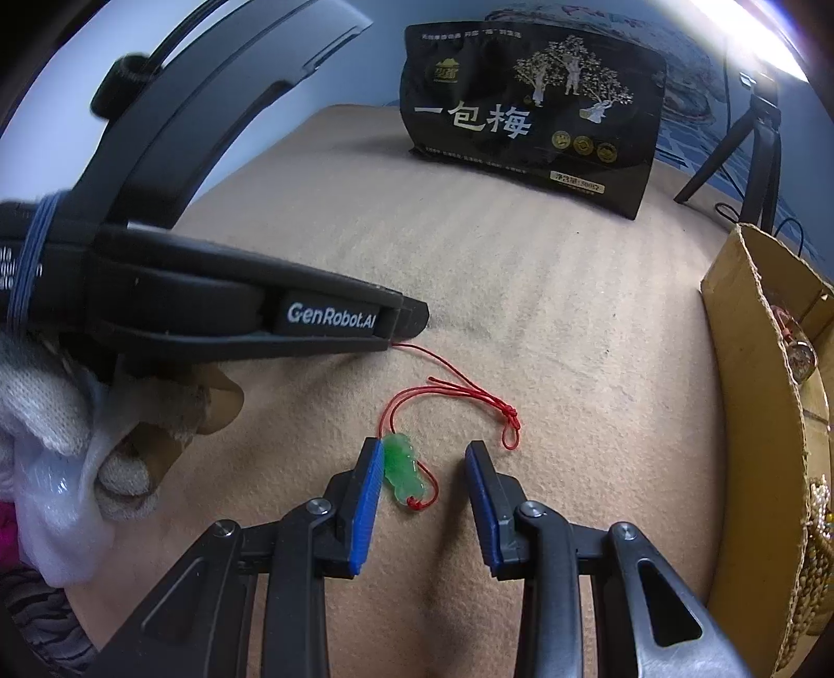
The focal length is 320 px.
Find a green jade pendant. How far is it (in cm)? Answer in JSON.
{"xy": [401, 467], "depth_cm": 12.6}
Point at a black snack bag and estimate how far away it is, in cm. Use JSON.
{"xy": [554, 107], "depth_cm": 17.9}
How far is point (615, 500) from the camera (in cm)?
10.7
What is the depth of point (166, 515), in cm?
12.4
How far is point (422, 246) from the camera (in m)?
0.200
